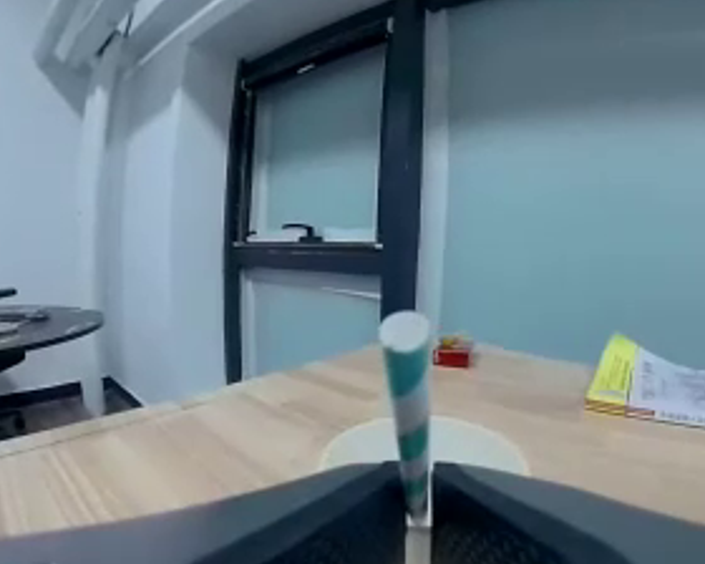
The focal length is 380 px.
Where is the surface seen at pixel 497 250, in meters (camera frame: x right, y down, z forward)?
(0.389, -0.087, 0.969)

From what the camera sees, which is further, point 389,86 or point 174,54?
point 174,54

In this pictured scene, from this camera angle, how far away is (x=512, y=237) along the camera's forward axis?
938 millimetres

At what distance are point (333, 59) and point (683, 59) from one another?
1.122 m

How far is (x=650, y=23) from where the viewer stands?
2.125 ft

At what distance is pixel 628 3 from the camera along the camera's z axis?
2.222 feet

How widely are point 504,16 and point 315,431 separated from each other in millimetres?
1169

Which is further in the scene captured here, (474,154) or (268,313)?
(268,313)

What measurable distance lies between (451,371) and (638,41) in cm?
93.7

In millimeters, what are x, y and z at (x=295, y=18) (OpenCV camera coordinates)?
(-239, -954, 1242)

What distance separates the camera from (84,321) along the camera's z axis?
946 millimetres

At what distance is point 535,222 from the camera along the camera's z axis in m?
0.895

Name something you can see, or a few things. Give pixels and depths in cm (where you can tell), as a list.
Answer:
- cup (462, 444)
- teal-and-white striped straw (406, 389)
- yellow booklet (701, 394): 31.8 cm

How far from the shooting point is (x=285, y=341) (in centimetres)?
152.3

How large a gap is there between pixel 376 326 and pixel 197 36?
1.338 m

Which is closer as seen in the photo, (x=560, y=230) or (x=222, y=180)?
(x=560, y=230)

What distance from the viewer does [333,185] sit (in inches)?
52.76

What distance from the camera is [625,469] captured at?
238 mm
